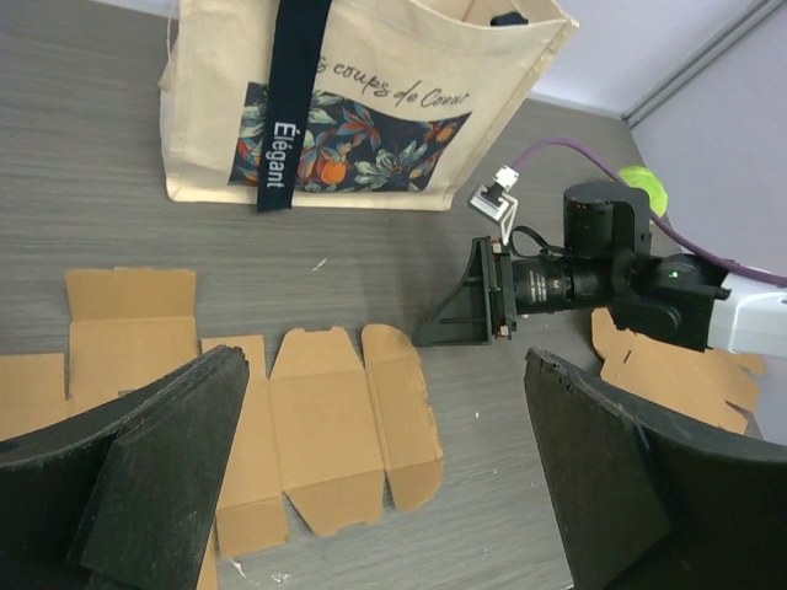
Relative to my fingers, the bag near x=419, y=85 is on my right.
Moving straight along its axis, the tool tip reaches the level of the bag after 31.5 cm.
